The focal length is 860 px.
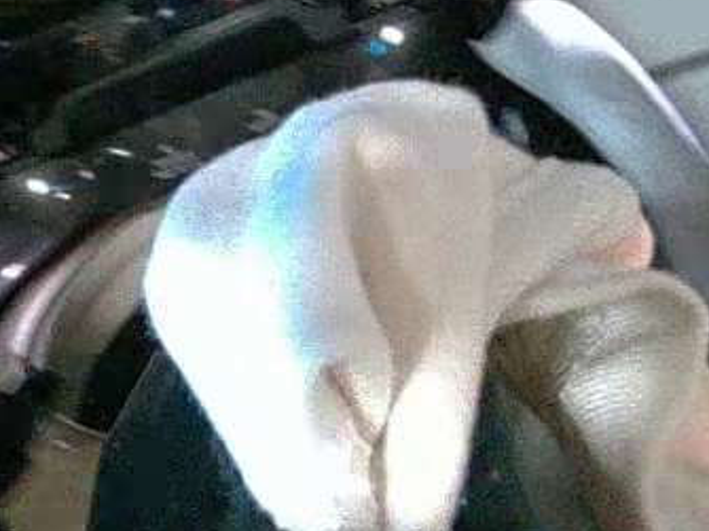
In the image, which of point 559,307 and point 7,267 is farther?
point 7,267

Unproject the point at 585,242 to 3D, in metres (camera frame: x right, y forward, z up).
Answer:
(0.022, 0.086, 0.002)

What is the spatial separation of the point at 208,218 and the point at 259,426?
0.02 m

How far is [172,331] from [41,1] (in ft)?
2.06

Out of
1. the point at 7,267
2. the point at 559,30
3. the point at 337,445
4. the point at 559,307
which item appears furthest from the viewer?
the point at 7,267

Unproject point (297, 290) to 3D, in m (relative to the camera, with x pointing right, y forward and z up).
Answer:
(-0.004, 0.063, -0.002)

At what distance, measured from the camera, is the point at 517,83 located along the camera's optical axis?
0.53 metres

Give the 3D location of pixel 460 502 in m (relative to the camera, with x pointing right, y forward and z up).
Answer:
(0.007, 0.066, -0.017)

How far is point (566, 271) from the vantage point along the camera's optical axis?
0.277 ft

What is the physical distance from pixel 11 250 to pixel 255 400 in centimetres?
72.6

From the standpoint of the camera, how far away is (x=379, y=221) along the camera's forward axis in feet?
0.23

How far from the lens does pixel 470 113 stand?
8.3 cm

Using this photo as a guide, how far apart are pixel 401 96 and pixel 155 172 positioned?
59.3cm

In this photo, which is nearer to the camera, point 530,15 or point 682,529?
point 682,529

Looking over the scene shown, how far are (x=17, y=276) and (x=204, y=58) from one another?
0.872 ft

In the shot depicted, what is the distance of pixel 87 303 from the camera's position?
78.2 cm

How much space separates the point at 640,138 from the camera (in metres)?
0.43

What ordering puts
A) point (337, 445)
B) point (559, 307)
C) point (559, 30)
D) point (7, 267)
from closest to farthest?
point (337, 445), point (559, 307), point (559, 30), point (7, 267)

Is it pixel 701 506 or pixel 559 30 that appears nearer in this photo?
pixel 701 506

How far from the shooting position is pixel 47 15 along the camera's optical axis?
2.040 feet

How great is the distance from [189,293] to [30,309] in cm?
72.5

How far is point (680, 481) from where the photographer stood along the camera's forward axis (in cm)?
8.8

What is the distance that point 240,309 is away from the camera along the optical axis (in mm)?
64
